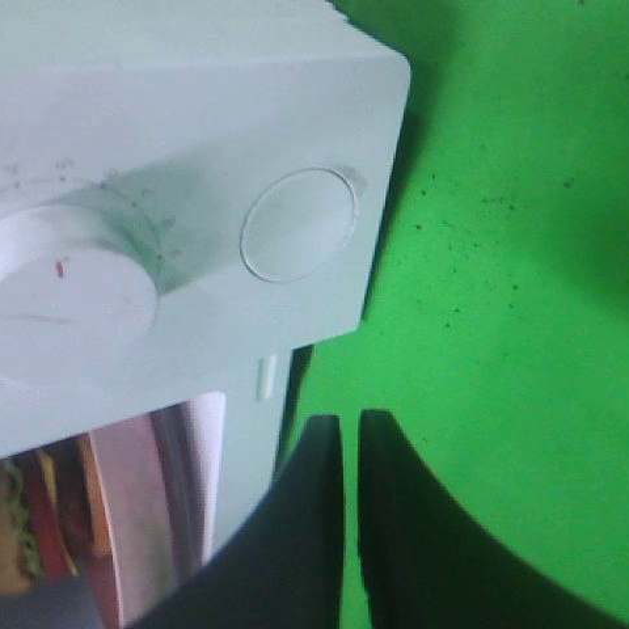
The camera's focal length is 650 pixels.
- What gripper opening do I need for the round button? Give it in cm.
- 3.3 centimeters
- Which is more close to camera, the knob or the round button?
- the knob
